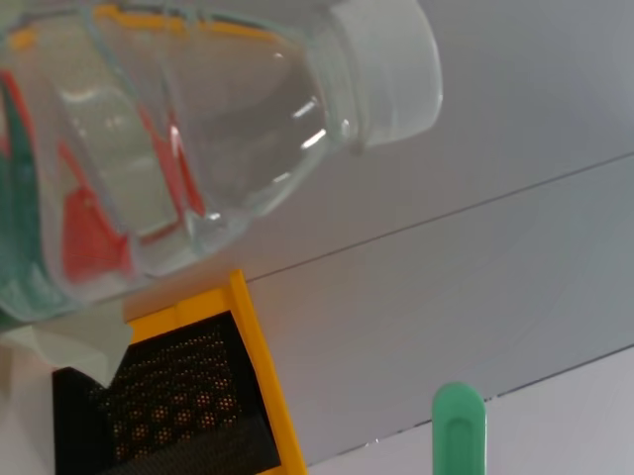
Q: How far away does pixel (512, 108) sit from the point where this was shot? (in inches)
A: 19.4 in
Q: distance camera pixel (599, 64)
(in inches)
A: 19.2 in
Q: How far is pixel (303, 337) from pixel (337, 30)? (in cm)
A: 52.4 cm
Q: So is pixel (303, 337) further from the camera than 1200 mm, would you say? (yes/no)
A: no
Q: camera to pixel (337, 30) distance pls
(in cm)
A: 12.5 cm
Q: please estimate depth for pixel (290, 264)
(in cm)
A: 54.3 cm
